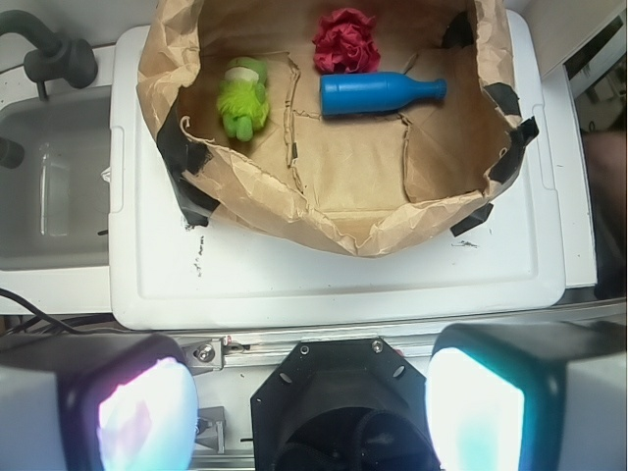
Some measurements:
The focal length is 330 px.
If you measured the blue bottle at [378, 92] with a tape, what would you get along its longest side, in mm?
It's about 112 millimetres long.
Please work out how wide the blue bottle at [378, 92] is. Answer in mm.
The blue bottle at [378, 92]: about 33 millimetres.
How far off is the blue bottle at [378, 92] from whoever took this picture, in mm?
Its depth is about 271 millimetres.
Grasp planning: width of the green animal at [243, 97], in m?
I'd say 0.042 metres.
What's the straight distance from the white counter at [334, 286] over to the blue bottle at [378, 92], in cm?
Best guess: 17.0 centimetres.
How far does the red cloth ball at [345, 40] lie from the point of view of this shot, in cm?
26.8 centimetres, roughly.
